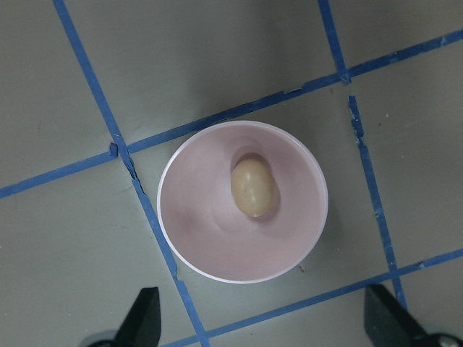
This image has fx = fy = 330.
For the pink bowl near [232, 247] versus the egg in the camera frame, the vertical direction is down.
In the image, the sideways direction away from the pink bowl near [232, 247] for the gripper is right.
